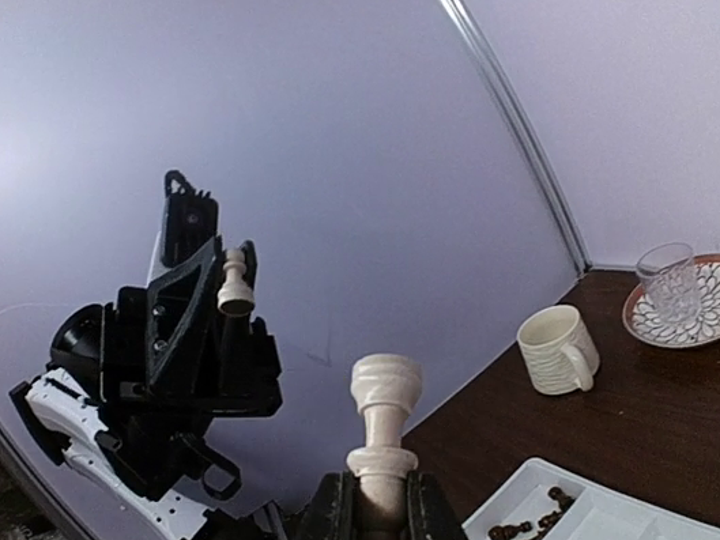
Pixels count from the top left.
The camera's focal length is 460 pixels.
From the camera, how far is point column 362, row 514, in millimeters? 82
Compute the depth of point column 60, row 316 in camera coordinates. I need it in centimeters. 54.8
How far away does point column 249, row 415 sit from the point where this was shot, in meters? 0.238
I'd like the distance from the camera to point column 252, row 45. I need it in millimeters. 624
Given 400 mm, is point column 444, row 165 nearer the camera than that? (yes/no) no
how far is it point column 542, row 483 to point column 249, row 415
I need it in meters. 0.355
